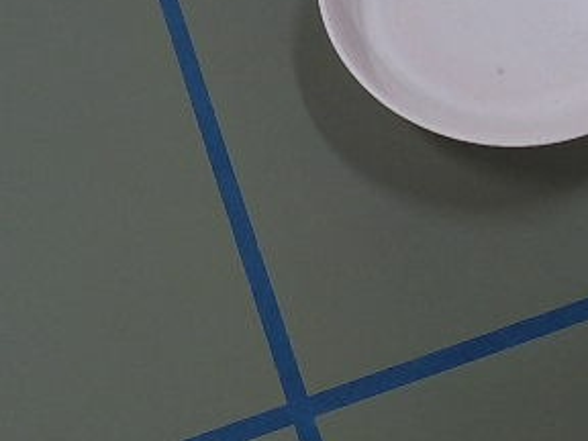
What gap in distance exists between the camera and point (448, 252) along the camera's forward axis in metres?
0.47

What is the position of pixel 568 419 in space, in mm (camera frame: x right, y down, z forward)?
(128, 93, 437)

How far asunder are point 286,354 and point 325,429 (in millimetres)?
41

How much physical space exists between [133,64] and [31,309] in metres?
0.14

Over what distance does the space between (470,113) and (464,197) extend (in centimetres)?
4.5

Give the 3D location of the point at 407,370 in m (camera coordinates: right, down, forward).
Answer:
(0.055, 0.072, 0.454)

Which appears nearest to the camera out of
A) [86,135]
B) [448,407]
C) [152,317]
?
[448,407]

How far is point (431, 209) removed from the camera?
47.9 cm

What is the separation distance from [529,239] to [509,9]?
131 mm

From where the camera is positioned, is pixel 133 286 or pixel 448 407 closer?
pixel 448 407

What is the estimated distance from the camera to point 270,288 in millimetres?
475

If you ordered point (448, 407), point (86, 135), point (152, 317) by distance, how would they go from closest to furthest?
1. point (448, 407)
2. point (152, 317)
3. point (86, 135)

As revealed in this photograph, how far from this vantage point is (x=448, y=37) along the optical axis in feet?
1.66

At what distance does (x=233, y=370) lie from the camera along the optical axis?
463 mm

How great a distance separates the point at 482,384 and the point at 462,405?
14 millimetres

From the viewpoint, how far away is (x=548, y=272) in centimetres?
46.1

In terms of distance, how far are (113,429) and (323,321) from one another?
0.11 metres

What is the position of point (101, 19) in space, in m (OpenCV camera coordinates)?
(-0.108, -0.113, 0.539)

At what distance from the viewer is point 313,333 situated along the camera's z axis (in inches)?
18.31

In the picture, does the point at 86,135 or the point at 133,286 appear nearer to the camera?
the point at 133,286

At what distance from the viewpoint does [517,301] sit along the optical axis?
1.505 ft

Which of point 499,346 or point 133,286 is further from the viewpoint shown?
point 133,286

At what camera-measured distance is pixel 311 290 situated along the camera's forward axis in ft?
1.55
